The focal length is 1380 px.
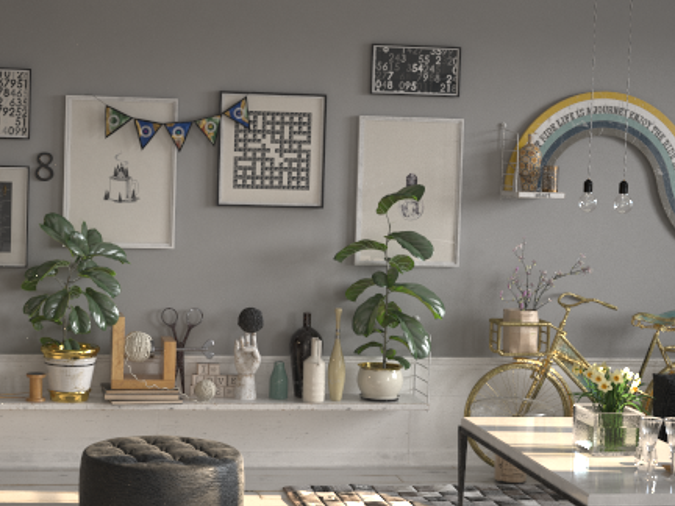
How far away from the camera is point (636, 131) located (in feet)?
25.4

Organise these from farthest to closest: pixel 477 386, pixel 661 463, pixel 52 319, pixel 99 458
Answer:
pixel 477 386 → pixel 52 319 → pixel 99 458 → pixel 661 463

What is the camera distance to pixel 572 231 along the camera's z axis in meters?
7.74

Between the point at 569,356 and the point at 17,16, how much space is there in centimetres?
344

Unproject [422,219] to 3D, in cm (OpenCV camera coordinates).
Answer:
(46, -18, 753)

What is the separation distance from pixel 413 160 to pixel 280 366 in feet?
4.34

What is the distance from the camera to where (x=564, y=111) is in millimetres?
7643

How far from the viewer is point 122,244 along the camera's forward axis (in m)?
7.18

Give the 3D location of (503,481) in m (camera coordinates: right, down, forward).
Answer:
(0.85, 1.18, 7.26)

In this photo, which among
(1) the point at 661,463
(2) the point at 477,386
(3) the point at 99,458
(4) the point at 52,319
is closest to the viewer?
(1) the point at 661,463

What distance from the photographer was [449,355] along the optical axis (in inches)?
301

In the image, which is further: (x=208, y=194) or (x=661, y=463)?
(x=208, y=194)

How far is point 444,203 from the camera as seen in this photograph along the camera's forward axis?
24.8 ft

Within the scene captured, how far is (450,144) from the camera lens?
7.53 meters

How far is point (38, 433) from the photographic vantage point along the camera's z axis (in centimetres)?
718

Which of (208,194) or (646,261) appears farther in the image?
(646,261)

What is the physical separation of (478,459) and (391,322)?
1.01 meters

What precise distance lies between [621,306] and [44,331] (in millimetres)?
3178

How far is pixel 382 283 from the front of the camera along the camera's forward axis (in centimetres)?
712

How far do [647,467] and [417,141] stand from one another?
2662mm

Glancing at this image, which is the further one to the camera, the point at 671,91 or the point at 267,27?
the point at 671,91

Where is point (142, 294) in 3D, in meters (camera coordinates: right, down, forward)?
(-1.03, 0.22, 7.24)

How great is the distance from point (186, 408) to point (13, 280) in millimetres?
1123
